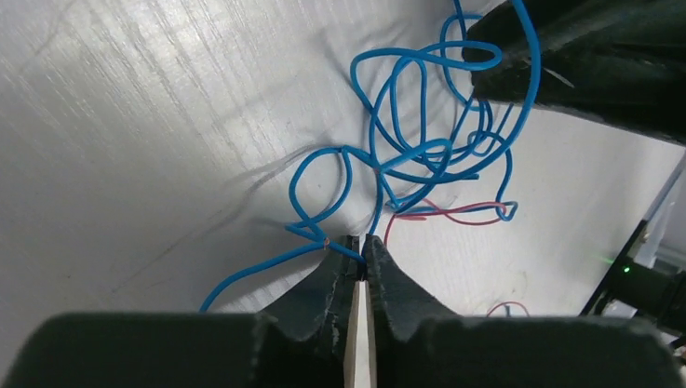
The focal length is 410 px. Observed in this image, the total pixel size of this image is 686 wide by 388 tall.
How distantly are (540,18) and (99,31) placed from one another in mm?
118

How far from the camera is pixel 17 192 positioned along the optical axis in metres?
0.084

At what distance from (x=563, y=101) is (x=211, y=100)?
0.373ft

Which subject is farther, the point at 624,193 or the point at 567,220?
the point at 624,193

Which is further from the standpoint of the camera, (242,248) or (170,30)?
(242,248)

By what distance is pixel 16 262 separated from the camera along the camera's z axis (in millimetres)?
88

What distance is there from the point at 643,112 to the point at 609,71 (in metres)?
0.020

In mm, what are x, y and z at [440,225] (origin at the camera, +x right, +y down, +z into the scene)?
(49, 16, 198)

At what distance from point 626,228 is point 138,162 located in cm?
61.0

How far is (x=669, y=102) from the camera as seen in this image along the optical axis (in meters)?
0.125

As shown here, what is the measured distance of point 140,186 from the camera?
0.100 meters

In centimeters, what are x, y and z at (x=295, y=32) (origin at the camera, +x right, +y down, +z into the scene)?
(-1.3, -4.5, 11.2)

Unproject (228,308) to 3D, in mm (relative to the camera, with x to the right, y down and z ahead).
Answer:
(-36, 36, 129)

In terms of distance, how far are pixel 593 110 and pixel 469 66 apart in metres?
0.050

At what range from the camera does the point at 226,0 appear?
0.098m

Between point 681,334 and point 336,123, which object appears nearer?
point 336,123

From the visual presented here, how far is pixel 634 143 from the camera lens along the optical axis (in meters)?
0.400

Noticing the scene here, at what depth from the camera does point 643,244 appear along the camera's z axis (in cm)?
63.1

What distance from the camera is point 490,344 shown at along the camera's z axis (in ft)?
0.097

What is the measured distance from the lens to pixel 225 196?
0.116 m

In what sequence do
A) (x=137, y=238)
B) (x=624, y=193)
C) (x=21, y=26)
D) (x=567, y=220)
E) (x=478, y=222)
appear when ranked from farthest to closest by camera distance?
1. (x=624, y=193)
2. (x=567, y=220)
3. (x=478, y=222)
4. (x=137, y=238)
5. (x=21, y=26)

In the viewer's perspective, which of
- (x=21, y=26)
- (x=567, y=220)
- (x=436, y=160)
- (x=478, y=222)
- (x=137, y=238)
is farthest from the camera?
(x=567, y=220)

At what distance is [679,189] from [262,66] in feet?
3.018
